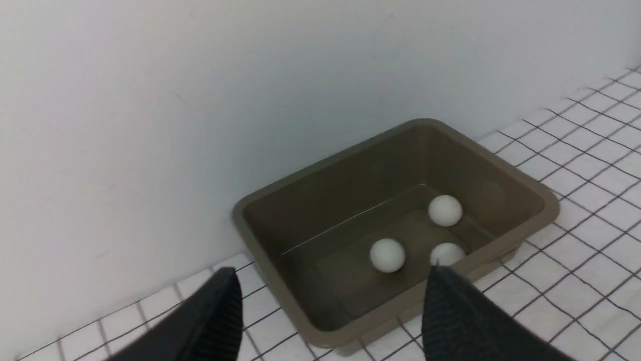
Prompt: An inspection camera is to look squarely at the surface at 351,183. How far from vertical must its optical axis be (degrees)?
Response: 85°

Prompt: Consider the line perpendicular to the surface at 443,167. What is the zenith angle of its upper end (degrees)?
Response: 83°

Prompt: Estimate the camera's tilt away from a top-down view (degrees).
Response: 50°

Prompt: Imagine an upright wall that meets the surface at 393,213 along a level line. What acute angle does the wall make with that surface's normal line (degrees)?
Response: 0°

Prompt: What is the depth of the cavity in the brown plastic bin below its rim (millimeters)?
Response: 93 mm

